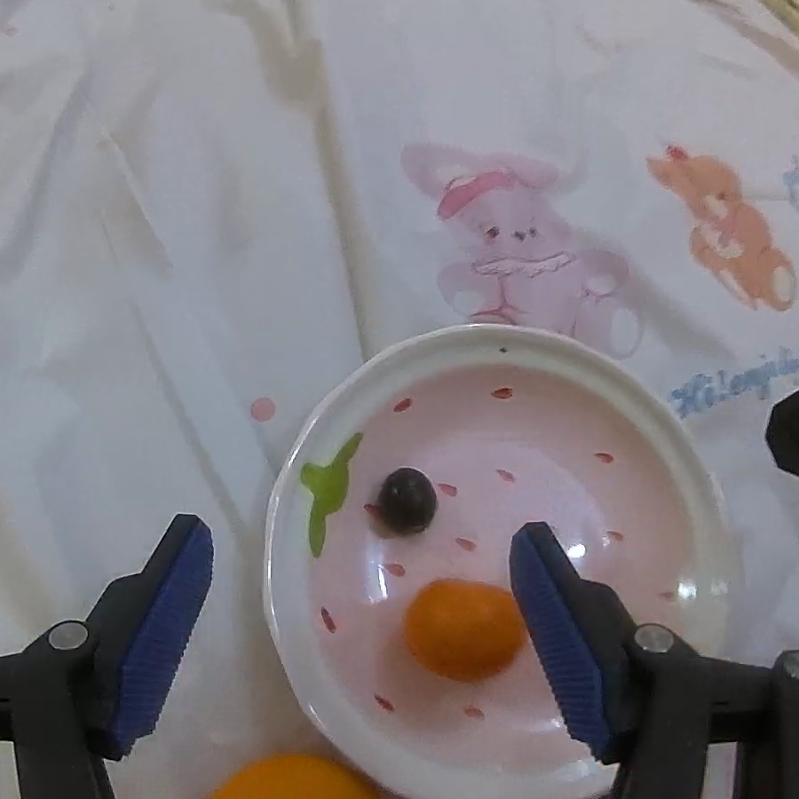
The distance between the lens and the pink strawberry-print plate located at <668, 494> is 22.0 centimeters.
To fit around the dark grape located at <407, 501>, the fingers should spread 2.5 centimeters.
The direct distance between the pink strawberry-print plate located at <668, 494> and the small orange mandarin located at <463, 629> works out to 12.3 centimeters.
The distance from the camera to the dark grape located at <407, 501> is 20.7 centimeters.
